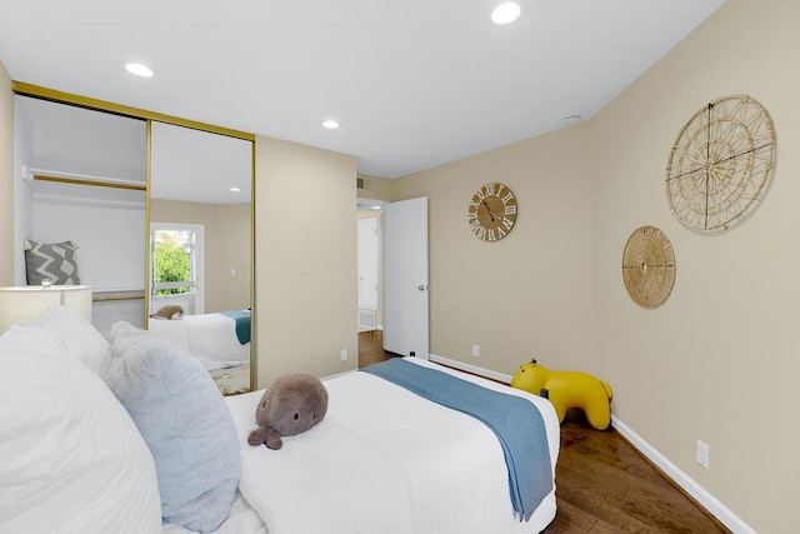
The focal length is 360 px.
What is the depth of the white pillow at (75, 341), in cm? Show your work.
Edges: (41, 314), (104, 360)
True span ≈ 29.9 cm
Span in pixels = √((104 − 41)² + (360 − 314)²) = 78 px
Distance = focal length × true span / span in pixels = 360 × 29.9 / 78 = 138.0 cm
